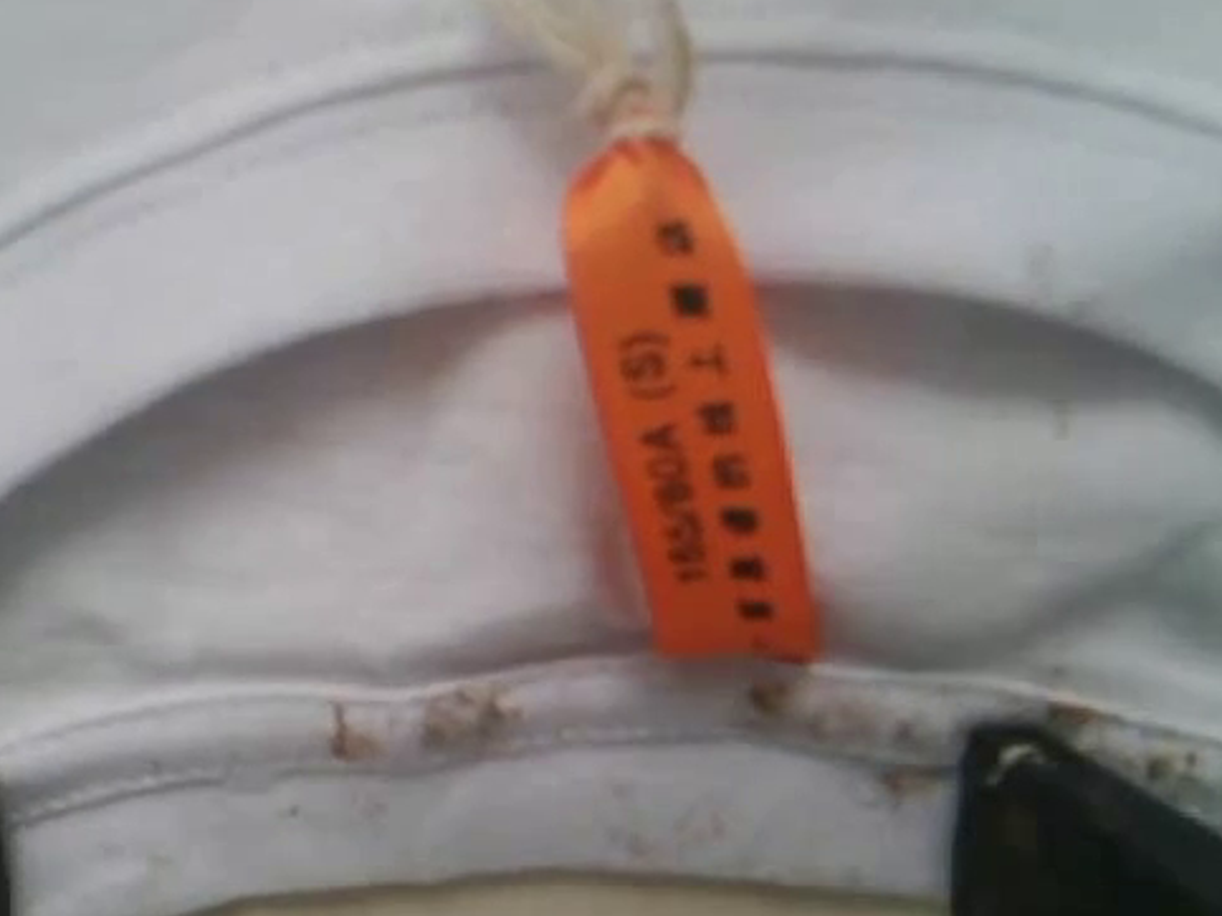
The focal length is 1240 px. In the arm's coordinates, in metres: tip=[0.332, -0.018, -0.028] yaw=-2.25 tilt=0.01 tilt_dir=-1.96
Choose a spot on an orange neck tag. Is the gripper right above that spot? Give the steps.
Orange neck tag: at (686, 411)
Spot straight below the gripper: (482, 840)
Error right in the image ≈ 0.015 m
Error up in the image ≈ 0.045 m
Image right, in the arm's axes = (cos(yaw), sin(yaw)) = (cos(-2.25), sin(-2.25)) = (-0.628, -0.778)
Image up, in the arm's axes = (-sin(yaw), cos(yaw)) = (0.778, -0.628)
Move = error right × image right + error up × image up = 0.015 × (-0.628, -0.778) + 0.045 × (0.778, -0.628) = (0.026, -0.040) m
Target = tip + move = (0.332, -0.018) + (0.026, -0.040) = (0.358, -0.058) m
Distance to move = √(0.026² + (-0.040)²) = 0.048 m
Lined up (within 0.02 m)? 0.048 ≥ 0.02, so no
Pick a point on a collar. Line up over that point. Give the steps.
Collar: at (423, 765)
Spot straight below the gripper: (482, 840)
Error right in the image ≈ -0.005 m
Error up in the image ≈ 0.010 m
Image right, in the arm's axes = (cos(yaw), sin(yaw)) = (cos(-2.25), sin(-2.25)) = (-0.628, -0.778)
Image up, in the arm's axes = (-sin(yaw), cos(yaw)) = (0.778, -0.628)
Move = error right × image right + error up × image up = -0.005 × (-0.628, -0.778) + 0.010 × (0.778, -0.628) = (0.011, -0.002) m
Target = tip + move = (0.332, -0.018) + (0.011, -0.002) = (0.343, -0.020) m
Distance to move = √(0.011² + (-0.002)²) = 0.011 m
Lined up before the move (within 0.02 m)? 0.011 < 0.02, so yes
